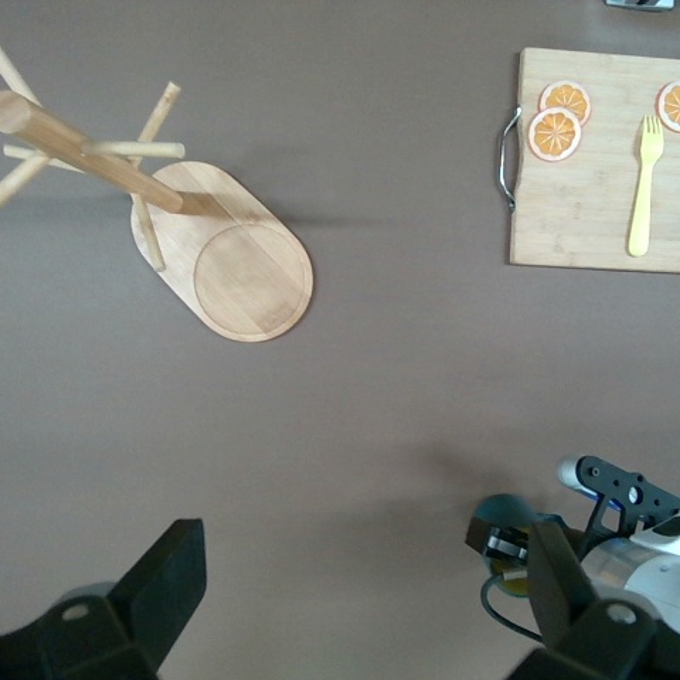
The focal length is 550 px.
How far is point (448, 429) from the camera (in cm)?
64.3
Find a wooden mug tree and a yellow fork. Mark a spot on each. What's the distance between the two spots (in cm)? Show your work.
Wooden mug tree: pixel (241, 269), depth ≈ 59.8 cm
Yellow fork: pixel (653, 138), depth ≈ 61.6 cm
Difference across the image ≈ 48.4 cm
Depth difference = 61.6 − 59.8 = 1.8 cm
Total distance = √(difference across the image² + depth difference²) = √(48.4² + 1.8²) = 48.4 cm
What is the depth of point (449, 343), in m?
0.64
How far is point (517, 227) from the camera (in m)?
0.61
